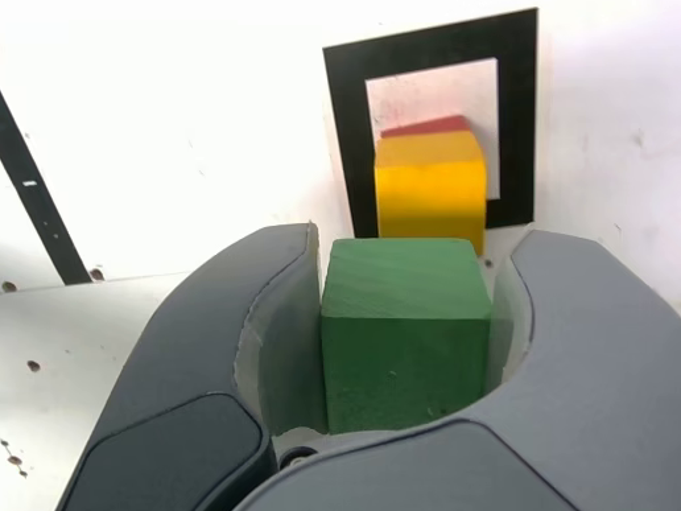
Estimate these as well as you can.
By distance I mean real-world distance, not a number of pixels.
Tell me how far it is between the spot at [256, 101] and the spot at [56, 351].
23.2 centimeters
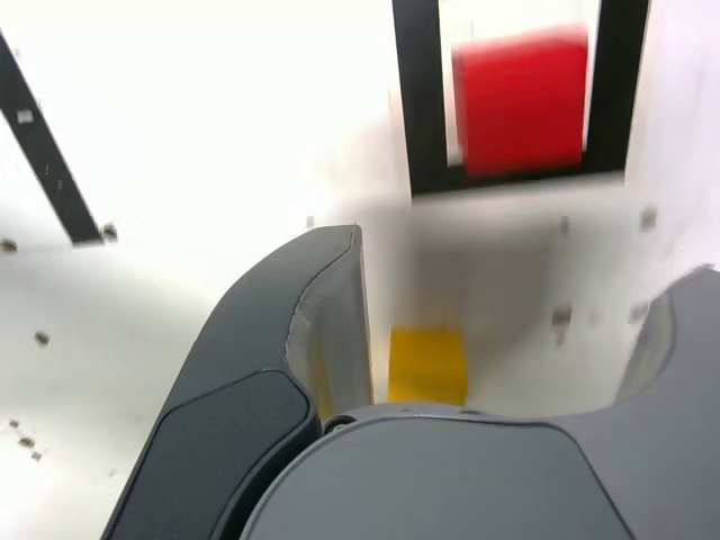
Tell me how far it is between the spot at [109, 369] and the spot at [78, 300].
5.5 centimeters
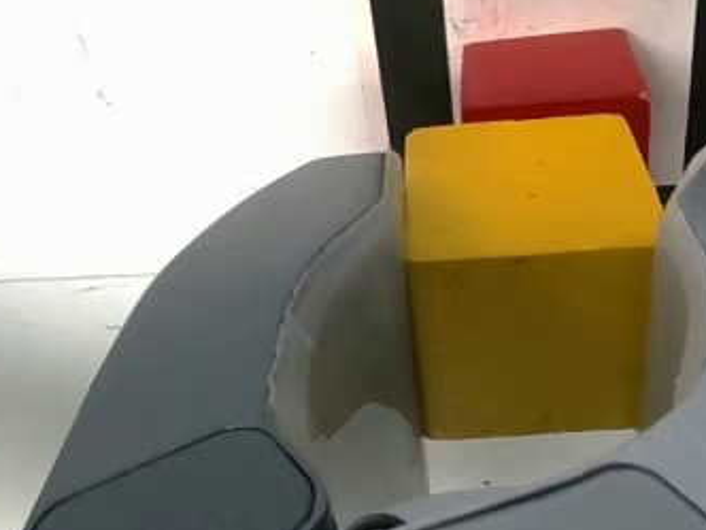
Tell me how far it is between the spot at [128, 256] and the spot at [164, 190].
2.9 centimeters
